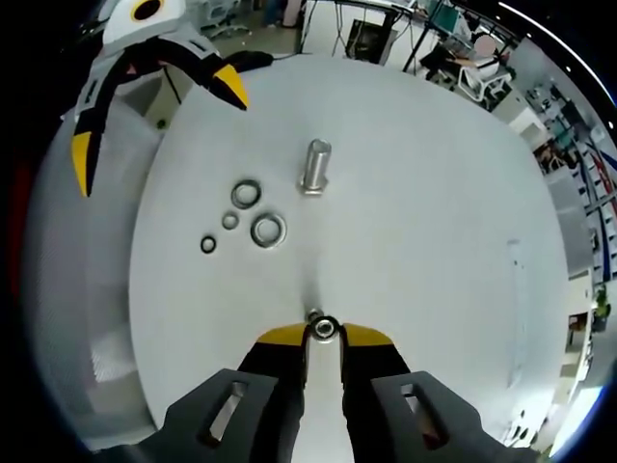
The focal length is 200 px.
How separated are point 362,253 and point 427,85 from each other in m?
0.486

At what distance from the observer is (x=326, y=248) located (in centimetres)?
20.2

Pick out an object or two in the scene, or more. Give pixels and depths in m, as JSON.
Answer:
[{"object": "small washer", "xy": [321, 327], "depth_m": 0.126}]

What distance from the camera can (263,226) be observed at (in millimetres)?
200

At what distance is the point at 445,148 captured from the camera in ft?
0.923

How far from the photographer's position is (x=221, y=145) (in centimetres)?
22.4

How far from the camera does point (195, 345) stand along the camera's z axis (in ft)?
0.510

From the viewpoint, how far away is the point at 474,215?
248mm

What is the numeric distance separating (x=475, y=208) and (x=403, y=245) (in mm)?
170

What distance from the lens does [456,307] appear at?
7.92 inches

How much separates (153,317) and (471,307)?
1.276ft

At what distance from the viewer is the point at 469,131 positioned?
322 mm

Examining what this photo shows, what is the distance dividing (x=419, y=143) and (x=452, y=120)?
17.7cm

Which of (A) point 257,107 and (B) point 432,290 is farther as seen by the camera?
(A) point 257,107

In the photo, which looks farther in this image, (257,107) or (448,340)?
(257,107)

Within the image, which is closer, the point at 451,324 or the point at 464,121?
the point at 451,324

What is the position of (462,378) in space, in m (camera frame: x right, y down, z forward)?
(0.200, 0.197, 0.173)

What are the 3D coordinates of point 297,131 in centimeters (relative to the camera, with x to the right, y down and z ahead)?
(-2.6, -13.6, 24.3)
